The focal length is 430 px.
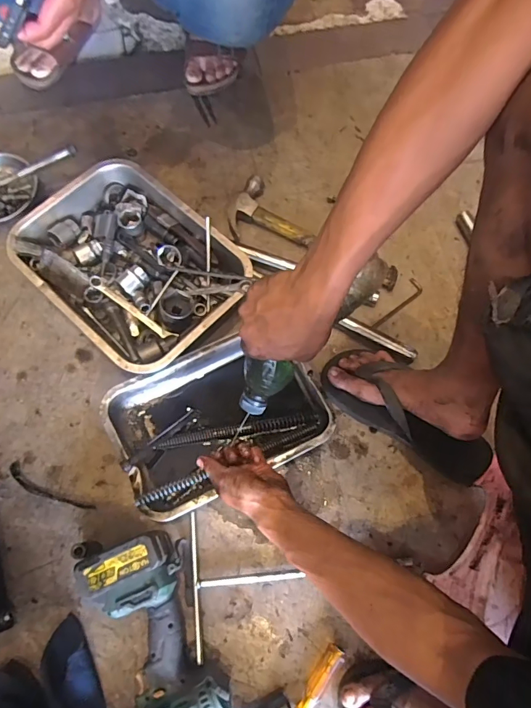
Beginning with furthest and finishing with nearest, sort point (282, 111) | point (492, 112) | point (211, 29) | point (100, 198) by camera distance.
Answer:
point (282, 111)
point (100, 198)
point (211, 29)
point (492, 112)

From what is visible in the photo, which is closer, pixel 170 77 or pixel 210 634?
pixel 210 634

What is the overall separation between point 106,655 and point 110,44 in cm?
124.4

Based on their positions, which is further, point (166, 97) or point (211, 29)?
point (166, 97)

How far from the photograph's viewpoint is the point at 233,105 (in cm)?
94.4

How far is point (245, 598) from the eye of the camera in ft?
1.859

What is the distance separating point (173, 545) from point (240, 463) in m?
0.158

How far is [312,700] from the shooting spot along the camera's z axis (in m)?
0.499

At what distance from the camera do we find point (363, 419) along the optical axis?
650mm

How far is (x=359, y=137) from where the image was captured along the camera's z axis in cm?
90.1

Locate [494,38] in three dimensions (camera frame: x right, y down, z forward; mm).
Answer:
(119, -161, 237)

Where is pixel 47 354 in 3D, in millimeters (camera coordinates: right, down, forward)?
(-357, 7, 716)

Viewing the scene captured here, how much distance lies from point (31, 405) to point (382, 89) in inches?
36.23

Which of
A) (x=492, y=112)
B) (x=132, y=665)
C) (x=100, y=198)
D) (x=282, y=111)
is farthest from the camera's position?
(x=282, y=111)

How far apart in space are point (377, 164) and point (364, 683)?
23.12 inches

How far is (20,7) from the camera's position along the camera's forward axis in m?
0.472

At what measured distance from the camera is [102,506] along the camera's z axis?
616mm

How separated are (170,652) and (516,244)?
0.573 metres

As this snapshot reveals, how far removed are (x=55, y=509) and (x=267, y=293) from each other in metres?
0.476

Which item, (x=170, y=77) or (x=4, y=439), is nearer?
(x=4, y=439)

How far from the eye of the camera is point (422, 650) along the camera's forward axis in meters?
0.308

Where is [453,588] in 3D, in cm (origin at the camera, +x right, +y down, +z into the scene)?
(23.2, 29.1, 48.7)

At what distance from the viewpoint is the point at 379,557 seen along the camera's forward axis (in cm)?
40.3
